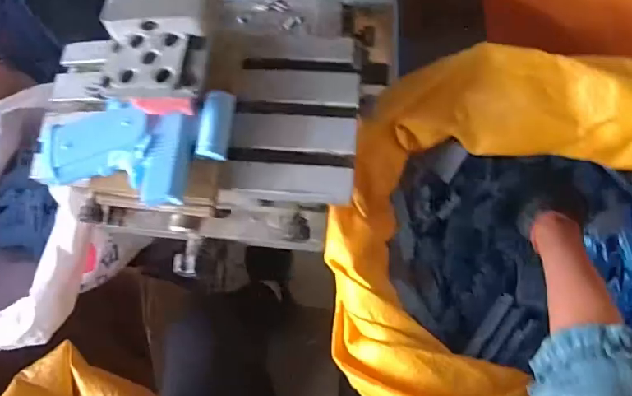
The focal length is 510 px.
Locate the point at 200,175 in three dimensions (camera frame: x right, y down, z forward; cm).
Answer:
(-7.3, -1.4, 31.7)

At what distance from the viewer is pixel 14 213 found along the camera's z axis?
822 millimetres

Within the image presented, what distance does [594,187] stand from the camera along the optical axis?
60.9cm

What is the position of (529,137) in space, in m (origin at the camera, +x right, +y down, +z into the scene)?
(0.212, -0.061, 0.468)

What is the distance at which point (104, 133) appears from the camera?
0.30 meters

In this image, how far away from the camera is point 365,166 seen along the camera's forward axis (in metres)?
0.48

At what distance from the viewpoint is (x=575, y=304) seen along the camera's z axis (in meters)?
0.42

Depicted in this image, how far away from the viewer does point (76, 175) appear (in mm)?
306

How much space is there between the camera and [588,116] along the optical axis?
425 mm

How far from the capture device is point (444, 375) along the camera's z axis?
440 mm

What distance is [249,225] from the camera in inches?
15.30
